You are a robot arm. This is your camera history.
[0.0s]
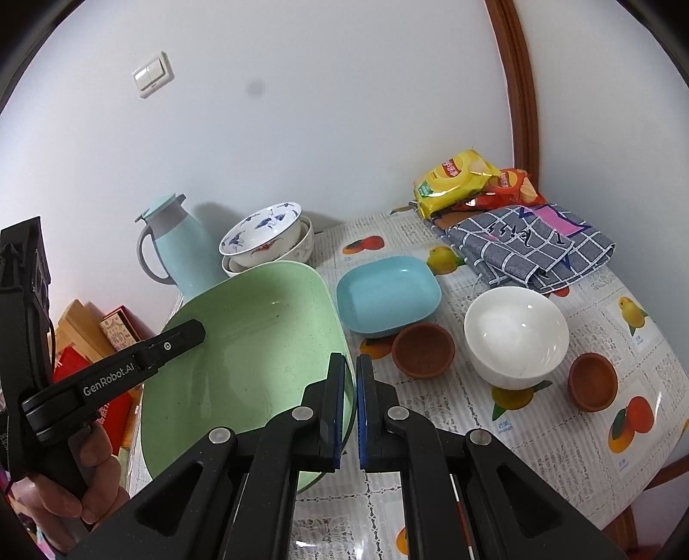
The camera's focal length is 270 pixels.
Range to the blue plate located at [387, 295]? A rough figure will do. Around 15 inches
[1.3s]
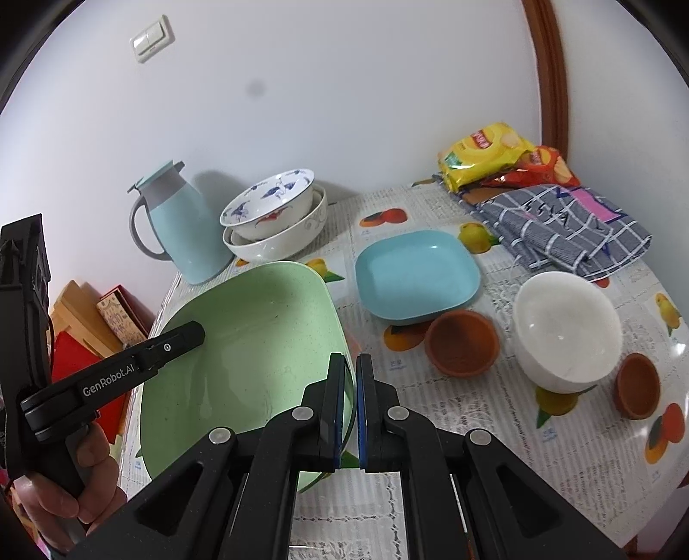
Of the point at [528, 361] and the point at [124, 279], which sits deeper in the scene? The point at [124, 279]
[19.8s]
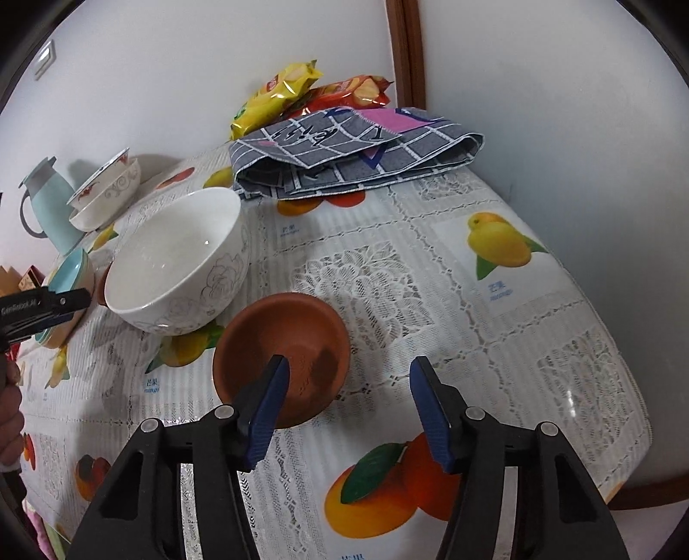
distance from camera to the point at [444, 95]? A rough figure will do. Around 15 inches
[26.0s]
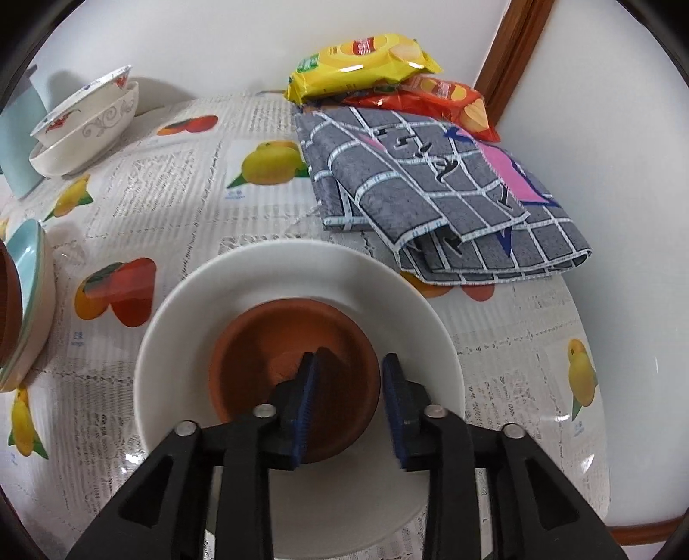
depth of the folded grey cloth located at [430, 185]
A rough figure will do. Around 7 inches
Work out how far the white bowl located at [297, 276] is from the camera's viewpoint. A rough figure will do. Around 4 inches
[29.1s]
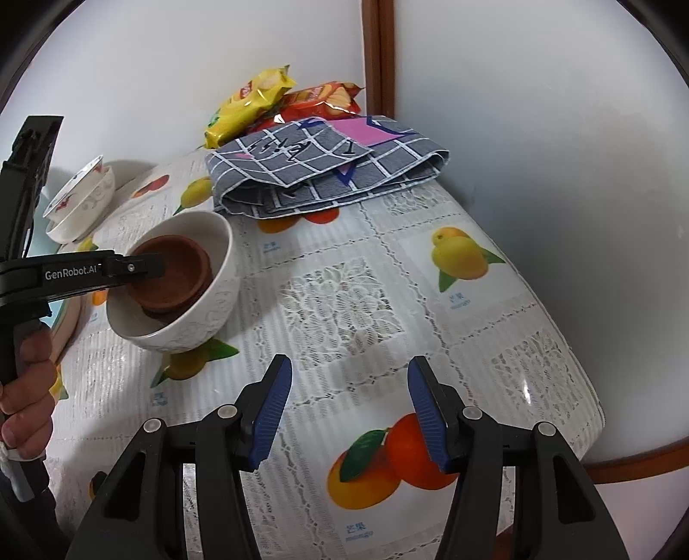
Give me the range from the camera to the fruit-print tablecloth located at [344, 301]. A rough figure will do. Around 8 inches
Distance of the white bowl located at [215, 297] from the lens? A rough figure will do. Around 6 inches
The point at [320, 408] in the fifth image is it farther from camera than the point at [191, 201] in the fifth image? No
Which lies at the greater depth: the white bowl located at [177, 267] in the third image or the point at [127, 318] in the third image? The white bowl located at [177, 267] in the third image
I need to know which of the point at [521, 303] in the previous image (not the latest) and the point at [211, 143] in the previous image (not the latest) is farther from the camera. The point at [211, 143] in the previous image (not the latest)
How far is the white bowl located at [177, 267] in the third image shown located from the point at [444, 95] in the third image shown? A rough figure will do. Around 21 inches
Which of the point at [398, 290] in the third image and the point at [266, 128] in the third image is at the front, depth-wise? The point at [398, 290] in the third image
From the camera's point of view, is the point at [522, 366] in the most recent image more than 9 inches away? No
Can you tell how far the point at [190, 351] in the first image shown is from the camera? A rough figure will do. Around 6 inches
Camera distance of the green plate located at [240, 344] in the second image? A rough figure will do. Around 7 inches
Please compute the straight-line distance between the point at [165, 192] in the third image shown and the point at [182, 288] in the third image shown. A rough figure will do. Around 14 inches
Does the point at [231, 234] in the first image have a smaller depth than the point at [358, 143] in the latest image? No
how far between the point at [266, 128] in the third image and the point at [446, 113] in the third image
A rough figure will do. Around 14 inches
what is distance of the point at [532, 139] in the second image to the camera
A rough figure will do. Around 18 inches
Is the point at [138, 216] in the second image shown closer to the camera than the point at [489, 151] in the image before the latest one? No
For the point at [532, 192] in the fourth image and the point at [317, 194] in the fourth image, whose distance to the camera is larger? The point at [532, 192] in the fourth image
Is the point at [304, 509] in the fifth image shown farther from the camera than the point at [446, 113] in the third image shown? No
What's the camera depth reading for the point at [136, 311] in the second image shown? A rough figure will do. Around 26 inches
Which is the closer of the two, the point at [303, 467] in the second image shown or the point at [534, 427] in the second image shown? The point at [303, 467] in the second image shown
